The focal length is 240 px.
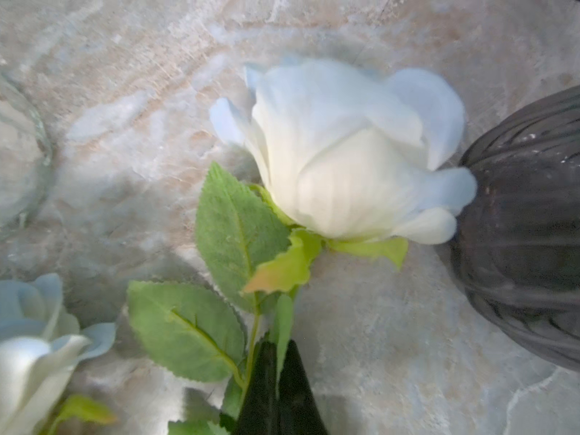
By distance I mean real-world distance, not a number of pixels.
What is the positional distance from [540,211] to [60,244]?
0.581 ft

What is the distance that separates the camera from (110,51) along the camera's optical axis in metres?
0.105

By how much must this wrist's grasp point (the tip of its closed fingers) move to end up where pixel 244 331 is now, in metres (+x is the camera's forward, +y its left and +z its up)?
(0.006, 0.013, 0.005)

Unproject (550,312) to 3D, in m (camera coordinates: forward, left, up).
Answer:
(0.091, -0.089, -0.031)

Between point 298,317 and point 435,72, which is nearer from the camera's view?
point 298,317

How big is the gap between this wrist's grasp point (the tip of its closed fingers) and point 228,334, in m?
0.019

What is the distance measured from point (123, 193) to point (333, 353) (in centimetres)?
11.6

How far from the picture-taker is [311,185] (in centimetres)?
7.5

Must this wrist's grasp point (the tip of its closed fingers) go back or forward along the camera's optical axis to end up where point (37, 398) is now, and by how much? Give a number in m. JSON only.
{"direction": "back", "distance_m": 0.033}

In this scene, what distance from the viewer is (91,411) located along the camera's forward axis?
80mm

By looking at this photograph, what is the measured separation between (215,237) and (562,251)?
11.4 centimetres

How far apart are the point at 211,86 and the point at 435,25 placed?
0.127 meters

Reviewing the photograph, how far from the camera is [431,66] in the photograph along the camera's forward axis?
137mm

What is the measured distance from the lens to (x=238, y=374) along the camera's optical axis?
9.3 cm

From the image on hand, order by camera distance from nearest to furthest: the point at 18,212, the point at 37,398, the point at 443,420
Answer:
the point at 37,398 → the point at 18,212 → the point at 443,420

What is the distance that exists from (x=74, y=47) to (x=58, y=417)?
140 mm

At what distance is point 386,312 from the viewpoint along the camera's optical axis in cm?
12.2

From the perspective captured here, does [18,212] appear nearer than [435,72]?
Yes

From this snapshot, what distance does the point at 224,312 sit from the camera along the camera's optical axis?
0.325 feet

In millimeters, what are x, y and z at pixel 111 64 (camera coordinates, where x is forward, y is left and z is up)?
(105, 82, 65)

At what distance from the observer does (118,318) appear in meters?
0.098

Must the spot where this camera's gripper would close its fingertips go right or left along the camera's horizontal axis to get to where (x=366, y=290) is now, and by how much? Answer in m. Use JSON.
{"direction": "right", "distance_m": 0.042}

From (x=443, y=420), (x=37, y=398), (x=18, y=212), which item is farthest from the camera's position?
(x=443, y=420)

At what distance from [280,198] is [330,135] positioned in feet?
0.079

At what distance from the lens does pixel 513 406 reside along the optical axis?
131 mm

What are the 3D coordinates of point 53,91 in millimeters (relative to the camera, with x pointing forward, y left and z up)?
(99, 104, 52)

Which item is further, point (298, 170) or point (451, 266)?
point (451, 266)
